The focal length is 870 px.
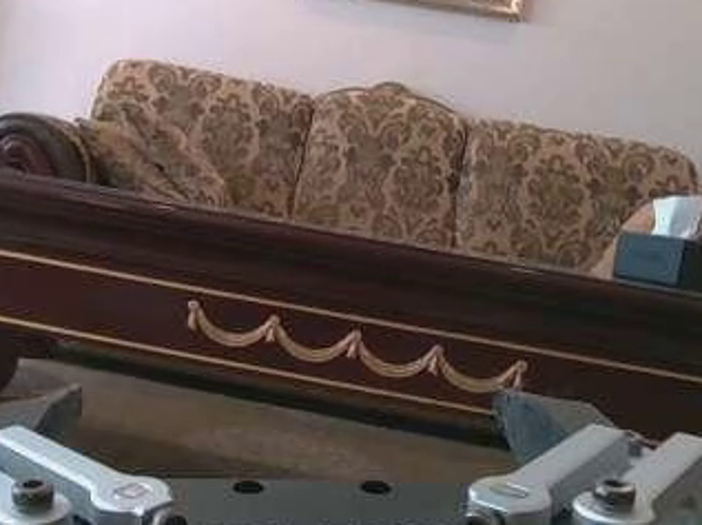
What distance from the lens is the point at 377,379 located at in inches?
46.22

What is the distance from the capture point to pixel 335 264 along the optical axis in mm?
1146

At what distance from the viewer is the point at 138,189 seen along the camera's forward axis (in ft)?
7.569

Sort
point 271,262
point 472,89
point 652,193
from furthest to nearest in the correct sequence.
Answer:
point 472,89 > point 652,193 > point 271,262

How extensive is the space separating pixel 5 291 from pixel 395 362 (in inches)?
21.29

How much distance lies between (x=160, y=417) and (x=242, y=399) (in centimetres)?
35.5

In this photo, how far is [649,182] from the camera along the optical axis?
2.894 meters

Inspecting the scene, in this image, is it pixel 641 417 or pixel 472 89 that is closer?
pixel 641 417

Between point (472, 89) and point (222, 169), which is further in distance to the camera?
point (472, 89)

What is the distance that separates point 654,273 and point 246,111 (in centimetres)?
172.3

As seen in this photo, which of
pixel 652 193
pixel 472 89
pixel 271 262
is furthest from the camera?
pixel 472 89

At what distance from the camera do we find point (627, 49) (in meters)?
3.199

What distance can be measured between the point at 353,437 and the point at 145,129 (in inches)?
40.48

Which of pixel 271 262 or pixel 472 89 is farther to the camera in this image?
pixel 472 89

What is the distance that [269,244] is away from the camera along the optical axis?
1.136 m

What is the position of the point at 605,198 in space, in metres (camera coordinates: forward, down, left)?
(2.889, -0.211, -0.810)

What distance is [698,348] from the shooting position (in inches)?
46.11

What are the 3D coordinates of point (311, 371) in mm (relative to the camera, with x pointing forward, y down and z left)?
(1171, 144, 56)

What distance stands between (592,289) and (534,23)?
229.5 centimetres

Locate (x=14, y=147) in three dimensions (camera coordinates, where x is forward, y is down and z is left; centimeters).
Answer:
(228.8, -31.6, 92.7)

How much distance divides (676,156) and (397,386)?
2.092m

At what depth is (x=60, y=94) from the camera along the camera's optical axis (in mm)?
3174

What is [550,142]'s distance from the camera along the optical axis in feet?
9.605
